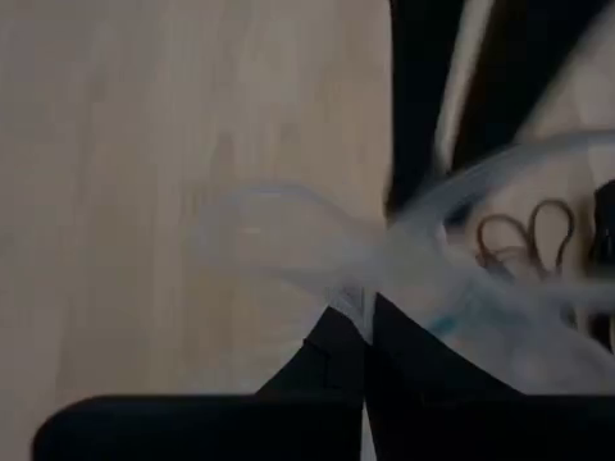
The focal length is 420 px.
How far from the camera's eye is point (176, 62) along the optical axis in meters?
0.265

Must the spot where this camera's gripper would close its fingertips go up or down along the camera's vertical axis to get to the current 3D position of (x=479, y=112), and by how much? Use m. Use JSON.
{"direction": "up", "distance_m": 0.042}

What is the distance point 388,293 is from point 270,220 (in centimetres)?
8.3

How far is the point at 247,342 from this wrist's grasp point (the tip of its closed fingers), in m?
0.135

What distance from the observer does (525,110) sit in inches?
2.81

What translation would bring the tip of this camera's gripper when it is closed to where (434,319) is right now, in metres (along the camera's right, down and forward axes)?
(0.063, 0.034, 0.139)

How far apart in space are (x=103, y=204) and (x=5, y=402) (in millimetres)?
108

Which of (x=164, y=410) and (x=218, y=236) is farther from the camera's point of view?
(x=218, y=236)

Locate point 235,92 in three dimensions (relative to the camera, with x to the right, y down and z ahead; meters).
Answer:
(-0.046, -0.088, 0.266)

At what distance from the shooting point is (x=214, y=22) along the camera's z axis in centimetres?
27.7

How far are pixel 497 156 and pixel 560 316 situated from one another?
0.232m

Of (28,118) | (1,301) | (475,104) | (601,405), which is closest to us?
(601,405)

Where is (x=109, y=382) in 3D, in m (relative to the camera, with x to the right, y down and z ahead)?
(-0.101, 0.077, 0.213)

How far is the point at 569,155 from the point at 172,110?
0.278 metres

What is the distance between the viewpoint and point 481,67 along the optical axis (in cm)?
7.2

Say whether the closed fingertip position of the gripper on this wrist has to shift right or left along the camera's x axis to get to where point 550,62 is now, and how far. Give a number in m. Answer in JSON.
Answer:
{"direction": "right", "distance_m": 0.025}

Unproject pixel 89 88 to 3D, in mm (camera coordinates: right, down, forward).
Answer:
(-130, -85, 252)

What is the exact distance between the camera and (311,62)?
0.281 meters

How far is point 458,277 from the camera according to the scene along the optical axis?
25.7 centimetres

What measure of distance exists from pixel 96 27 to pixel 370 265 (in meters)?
0.226

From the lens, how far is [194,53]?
26.9cm

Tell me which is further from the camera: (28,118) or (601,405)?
(28,118)

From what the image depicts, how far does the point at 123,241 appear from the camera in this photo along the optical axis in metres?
0.232

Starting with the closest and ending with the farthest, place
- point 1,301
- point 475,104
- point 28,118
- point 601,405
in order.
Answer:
point 601,405 → point 475,104 → point 1,301 → point 28,118

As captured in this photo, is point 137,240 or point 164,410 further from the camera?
point 137,240

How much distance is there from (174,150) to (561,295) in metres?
0.261

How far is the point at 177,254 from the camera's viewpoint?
0.235m
